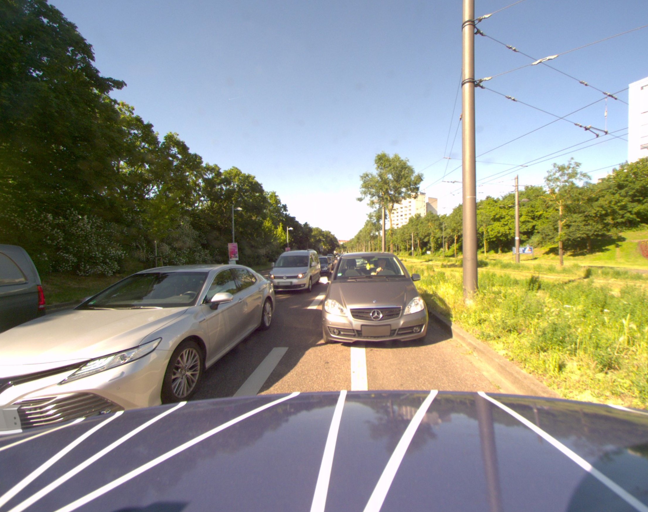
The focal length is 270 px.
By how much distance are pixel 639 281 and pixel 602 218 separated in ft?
88.4

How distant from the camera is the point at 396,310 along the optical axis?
4099mm

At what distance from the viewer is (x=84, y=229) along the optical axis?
16.0m

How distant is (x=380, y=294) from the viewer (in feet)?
14.8

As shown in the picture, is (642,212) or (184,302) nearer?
(184,302)

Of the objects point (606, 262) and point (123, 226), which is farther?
point (606, 262)

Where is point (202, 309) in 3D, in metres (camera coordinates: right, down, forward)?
(-1.85, 0.82, 4.29)

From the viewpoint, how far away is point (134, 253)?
19.6 metres

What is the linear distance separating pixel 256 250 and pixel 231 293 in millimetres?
39519

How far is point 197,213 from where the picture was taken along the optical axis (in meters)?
29.6

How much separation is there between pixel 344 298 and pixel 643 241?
154ft

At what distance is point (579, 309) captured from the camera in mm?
5300

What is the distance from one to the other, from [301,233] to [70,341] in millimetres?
57004

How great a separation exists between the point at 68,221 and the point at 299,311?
16.6 m

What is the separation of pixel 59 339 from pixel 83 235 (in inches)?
664

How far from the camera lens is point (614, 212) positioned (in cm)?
2982

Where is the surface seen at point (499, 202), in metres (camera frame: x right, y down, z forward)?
(32.48, -9.79, 46.94)

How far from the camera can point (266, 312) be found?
587cm

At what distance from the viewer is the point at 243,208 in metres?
29.3

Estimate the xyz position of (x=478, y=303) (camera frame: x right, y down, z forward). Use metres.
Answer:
(3.39, 1.05, 5.61)

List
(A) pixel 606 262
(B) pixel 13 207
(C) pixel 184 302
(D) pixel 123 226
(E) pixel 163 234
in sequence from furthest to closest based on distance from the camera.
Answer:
(A) pixel 606 262 → (E) pixel 163 234 → (D) pixel 123 226 → (B) pixel 13 207 → (C) pixel 184 302

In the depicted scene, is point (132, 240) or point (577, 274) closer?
point (577, 274)

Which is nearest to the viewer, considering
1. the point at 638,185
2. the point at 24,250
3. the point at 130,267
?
the point at 24,250
